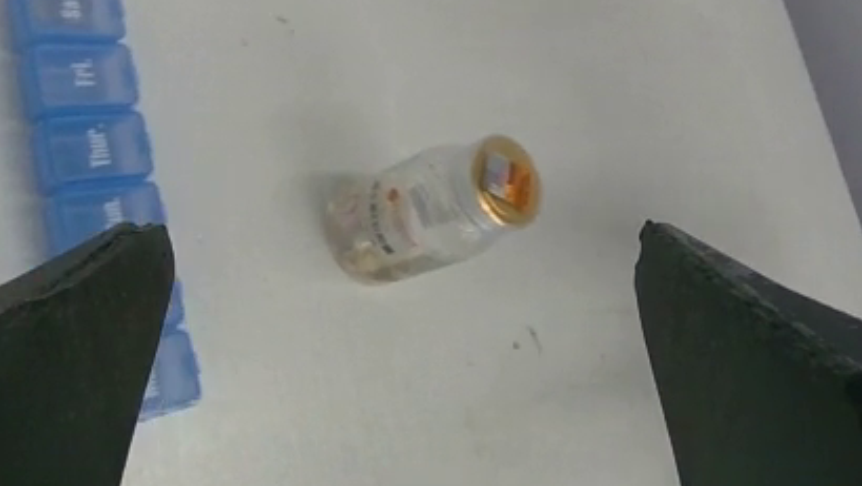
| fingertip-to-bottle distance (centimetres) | 19.0 |
